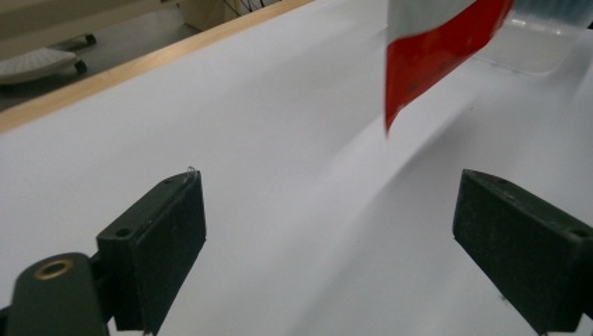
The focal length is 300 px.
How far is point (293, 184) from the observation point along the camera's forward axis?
250mm

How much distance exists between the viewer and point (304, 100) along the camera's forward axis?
32.9 centimetres

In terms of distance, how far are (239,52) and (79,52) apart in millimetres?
1798

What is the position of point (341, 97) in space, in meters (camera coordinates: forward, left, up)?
(0.330, -0.049, 0.077)

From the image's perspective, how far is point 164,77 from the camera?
0.371 meters

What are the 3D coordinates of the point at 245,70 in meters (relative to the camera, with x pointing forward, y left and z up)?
(0.375, 0.064, 0.120)

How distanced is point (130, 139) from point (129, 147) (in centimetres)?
1.2

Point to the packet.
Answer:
[434,48]

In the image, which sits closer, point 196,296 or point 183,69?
point 196,296

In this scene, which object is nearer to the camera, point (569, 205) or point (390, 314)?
point (390, 314)

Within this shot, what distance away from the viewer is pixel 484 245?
0.278 feet

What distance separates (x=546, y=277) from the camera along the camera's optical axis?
0.066 metres

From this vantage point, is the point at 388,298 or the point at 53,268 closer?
the point at 53,268

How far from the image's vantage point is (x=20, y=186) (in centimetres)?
25.9

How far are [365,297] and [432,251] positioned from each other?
5.8 centimetres

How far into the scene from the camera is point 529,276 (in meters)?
0.071

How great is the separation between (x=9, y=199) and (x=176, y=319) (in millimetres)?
191

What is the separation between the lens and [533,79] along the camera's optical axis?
1.123 ft
